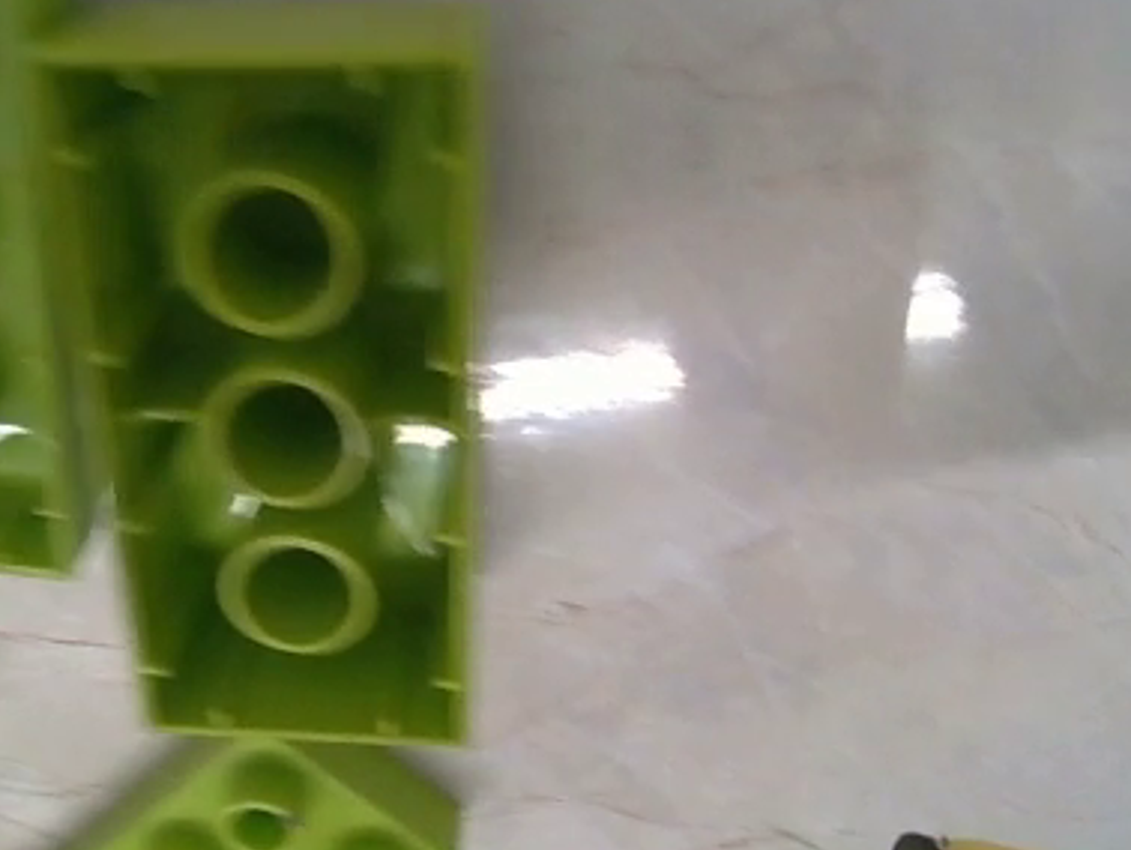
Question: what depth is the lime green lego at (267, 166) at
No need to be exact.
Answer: 9 centimeters

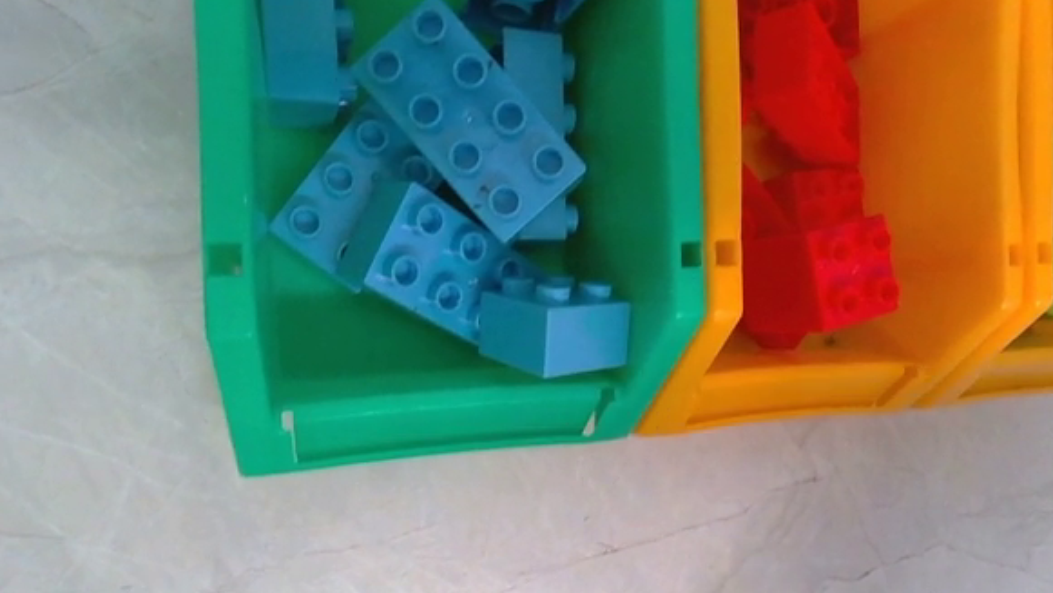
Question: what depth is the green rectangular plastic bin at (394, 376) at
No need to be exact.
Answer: 21 centimeters

